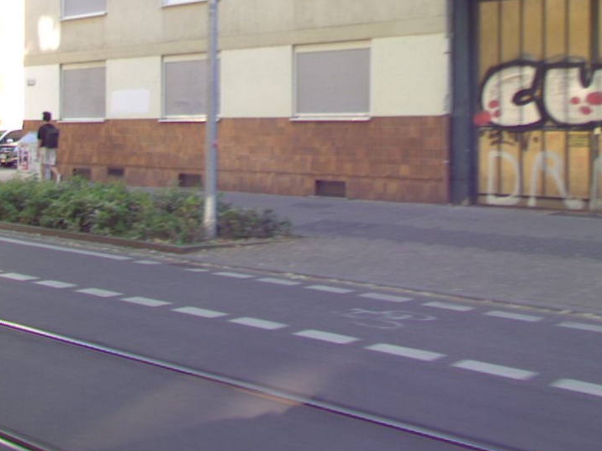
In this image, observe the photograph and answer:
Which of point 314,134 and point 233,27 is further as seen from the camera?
point 233,27

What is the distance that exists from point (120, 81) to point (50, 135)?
222 centimetres

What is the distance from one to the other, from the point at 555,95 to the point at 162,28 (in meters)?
9.60

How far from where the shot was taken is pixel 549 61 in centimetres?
1463

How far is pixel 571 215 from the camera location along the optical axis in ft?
47.3

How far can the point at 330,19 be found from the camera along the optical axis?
17015 mm

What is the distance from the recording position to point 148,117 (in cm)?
2034

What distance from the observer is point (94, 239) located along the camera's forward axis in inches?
494

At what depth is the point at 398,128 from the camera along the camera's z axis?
16291mm

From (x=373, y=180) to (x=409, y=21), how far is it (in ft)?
10.1

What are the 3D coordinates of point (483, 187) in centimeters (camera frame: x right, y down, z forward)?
(326, -69, 1559)

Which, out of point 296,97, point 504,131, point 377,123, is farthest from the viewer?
point 296,97

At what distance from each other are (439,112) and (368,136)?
5.11ft

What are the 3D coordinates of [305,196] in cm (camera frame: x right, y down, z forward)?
(7, -62, 1775)

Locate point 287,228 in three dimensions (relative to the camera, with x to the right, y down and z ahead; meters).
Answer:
(-0.21, 0.03, 12.36)

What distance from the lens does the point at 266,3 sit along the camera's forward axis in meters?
17.9

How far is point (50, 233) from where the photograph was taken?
13.2 metres

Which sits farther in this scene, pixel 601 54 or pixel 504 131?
pixel 504 131

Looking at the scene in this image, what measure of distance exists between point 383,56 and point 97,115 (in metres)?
8.68

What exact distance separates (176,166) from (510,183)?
8.09 metres

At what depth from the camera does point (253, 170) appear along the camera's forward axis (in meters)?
18.5

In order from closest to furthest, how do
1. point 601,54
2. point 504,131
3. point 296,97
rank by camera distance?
point 601,54, point 504,131, point 296,97

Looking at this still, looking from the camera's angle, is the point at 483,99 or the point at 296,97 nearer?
the point at 483,99
